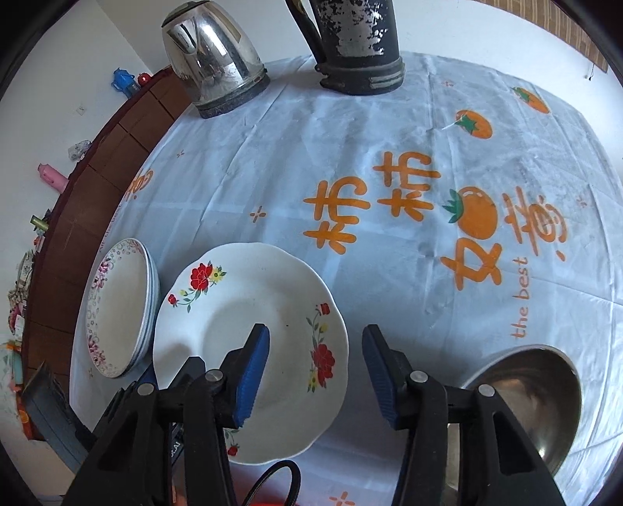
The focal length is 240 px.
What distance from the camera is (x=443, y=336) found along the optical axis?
0.155 m

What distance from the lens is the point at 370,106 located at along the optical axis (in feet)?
0.850

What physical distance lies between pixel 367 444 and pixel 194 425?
146mm

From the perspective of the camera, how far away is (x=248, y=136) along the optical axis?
295 millimetres

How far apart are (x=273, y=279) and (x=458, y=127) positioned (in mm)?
279

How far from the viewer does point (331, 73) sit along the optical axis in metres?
0.263

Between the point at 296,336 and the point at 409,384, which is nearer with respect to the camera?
the point at 409,384

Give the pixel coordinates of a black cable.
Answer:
[295, 480]

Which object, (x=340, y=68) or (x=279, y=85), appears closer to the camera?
(x=340, y=68)

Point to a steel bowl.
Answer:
(534, 393)

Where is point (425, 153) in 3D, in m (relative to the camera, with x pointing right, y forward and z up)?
(0.117, 0.213, 0.121)

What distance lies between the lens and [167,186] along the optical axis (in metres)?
0.310

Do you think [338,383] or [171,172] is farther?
[171,172]

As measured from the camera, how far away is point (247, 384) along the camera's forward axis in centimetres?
7.7

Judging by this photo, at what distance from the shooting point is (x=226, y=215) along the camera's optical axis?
0.812 feet

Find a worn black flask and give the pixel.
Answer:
(358, 43)

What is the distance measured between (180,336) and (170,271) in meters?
0.089

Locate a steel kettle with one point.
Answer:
(214, 58)

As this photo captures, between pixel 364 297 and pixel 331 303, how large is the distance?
1.45 inches

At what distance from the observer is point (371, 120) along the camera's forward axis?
24.8 cm

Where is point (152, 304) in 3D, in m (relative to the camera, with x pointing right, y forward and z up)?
(-0.160, 0.195, -0.036)
